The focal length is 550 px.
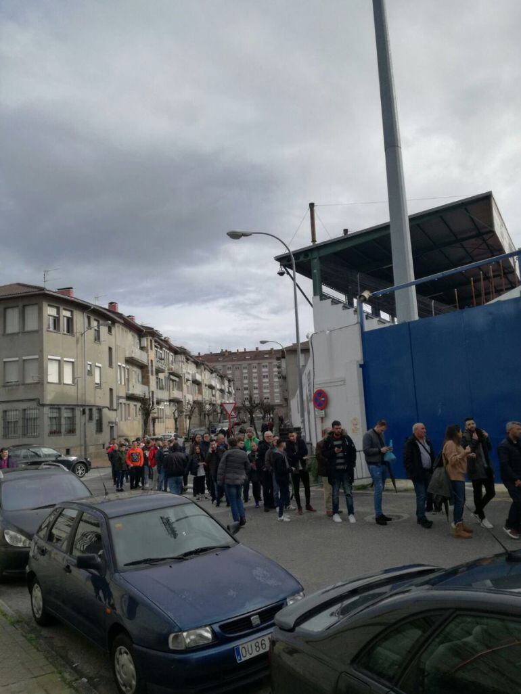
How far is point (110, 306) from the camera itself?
187 ft

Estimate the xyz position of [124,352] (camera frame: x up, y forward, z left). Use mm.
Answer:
(-478, 52062, 12766)

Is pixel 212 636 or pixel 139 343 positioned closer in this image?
pixel 212 636

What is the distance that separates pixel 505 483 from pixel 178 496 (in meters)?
4.98

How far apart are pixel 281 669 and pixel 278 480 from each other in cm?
873

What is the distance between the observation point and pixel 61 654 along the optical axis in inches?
207

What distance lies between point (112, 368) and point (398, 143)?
36961 mm

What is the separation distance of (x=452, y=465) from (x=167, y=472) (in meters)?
7.84

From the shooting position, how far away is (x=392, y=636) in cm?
239

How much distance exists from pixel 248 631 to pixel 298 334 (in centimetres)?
1807

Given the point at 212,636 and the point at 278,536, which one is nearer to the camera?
the point at 212,636

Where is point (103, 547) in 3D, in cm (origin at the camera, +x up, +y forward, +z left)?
(-183, 504, 143)

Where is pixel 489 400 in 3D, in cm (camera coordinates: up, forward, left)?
(-113, 1177, -487)

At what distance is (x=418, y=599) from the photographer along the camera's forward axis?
7.75 feet

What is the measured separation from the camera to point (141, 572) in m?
4.69

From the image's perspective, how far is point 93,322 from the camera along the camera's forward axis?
149 feet

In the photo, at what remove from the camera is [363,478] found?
14984 mm

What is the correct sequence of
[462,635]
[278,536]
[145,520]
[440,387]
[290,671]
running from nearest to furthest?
[462,635], [290,671], [145,520], [278,536], [440,387]

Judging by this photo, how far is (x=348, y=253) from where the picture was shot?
27844 mm

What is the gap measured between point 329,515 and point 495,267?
64.0ft

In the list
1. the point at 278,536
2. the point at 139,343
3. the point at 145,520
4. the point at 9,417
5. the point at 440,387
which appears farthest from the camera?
the point at 139,343

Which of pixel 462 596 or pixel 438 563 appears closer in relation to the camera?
pixel 462 596

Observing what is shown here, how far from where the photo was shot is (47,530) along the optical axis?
6.29 metres
